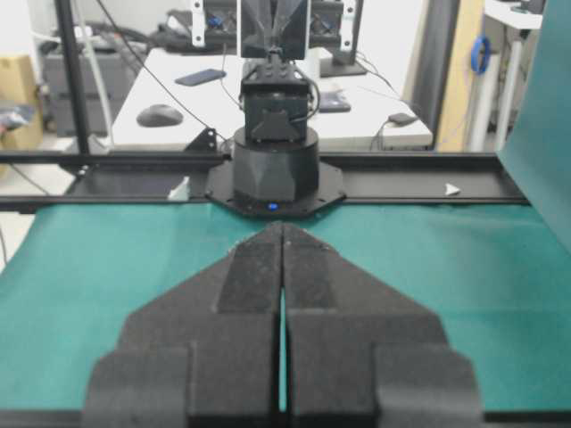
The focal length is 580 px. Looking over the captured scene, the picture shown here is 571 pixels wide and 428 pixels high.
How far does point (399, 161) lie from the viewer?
968 mm

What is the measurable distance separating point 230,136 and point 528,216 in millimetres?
539

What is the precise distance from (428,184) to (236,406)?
86.7 cm

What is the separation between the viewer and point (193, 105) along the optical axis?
4.124ft

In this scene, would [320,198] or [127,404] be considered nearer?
[127,404]

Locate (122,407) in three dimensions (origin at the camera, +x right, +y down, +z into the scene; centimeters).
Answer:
(-2.1, 2.5, 7.8)

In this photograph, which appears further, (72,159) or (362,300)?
(72,159)

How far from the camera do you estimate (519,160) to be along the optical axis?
2.889ft

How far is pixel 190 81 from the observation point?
1409 mm

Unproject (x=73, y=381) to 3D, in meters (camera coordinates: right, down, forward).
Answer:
(-0.187, 0.143, 0.521)

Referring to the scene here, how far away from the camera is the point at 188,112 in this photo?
1098 mm

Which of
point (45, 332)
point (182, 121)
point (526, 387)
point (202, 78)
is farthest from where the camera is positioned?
point (202, 78)

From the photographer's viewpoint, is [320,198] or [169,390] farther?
[320,198]

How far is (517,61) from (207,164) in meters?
1.789

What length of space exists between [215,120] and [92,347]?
69.0cm

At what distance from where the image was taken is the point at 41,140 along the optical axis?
356.1 cm

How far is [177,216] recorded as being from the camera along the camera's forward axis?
803 mm

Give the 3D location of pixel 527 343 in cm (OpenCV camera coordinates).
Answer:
(24.4, 12.0, 57.5)

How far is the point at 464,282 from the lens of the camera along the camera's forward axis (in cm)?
67.1

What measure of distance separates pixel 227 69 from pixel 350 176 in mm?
735

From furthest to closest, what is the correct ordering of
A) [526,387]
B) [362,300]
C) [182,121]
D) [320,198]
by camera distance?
1. [182,121]
2. [320,198]
3. [526,387]
4. [362,300]

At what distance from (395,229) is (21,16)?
10.696ft

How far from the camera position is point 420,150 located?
114.4 cm
